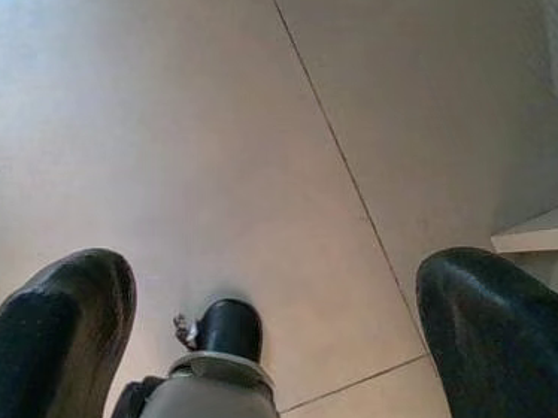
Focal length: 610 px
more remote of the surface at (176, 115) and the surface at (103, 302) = the surface at (176, 115)
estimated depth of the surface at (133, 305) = 10.8 centimeters
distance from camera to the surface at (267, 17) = 66.3 centimeters
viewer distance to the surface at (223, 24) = 66.2 centimeters
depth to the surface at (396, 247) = 66.3 centimeters
